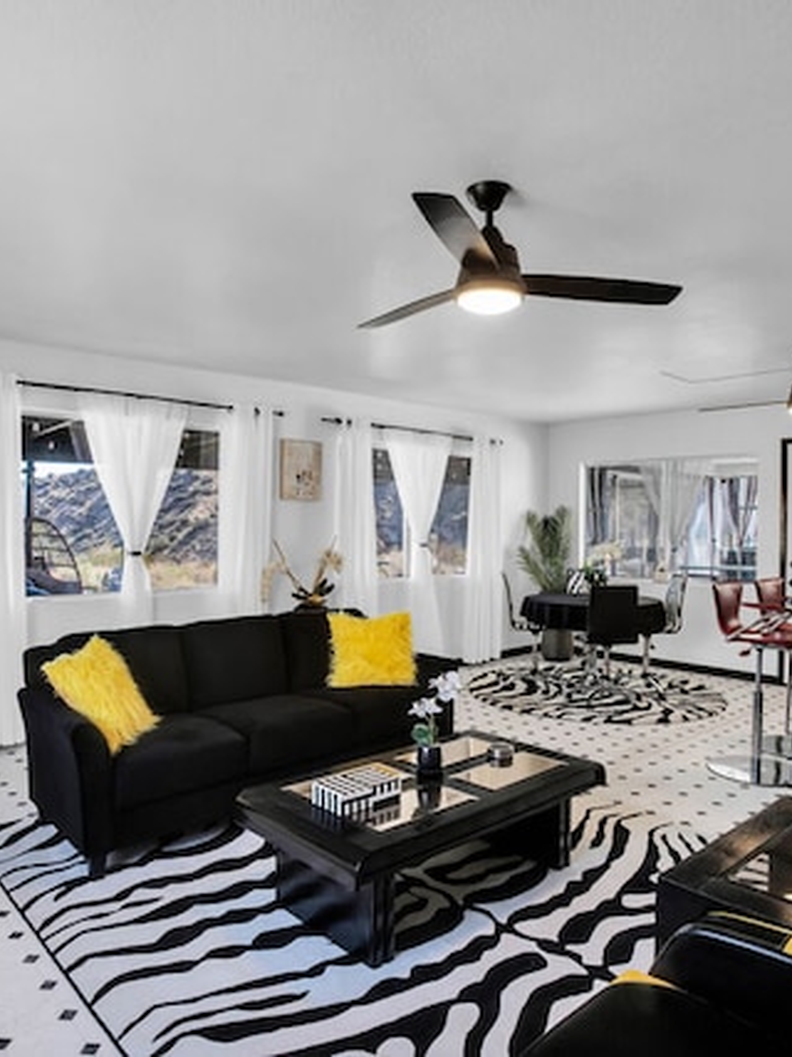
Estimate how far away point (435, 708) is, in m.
3.02
